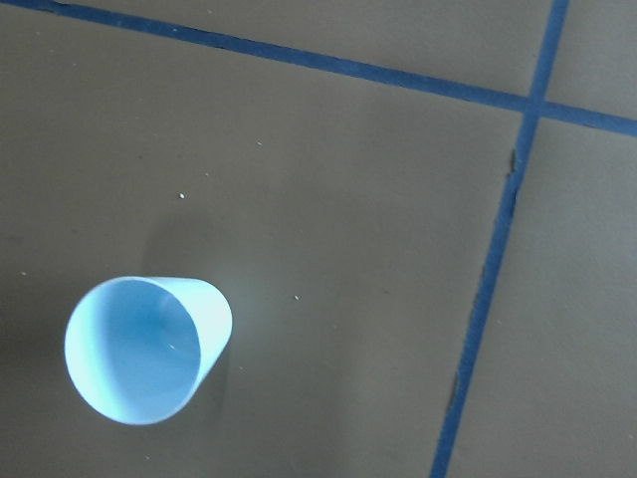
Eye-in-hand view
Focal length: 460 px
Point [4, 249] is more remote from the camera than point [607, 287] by 48 millimeters.
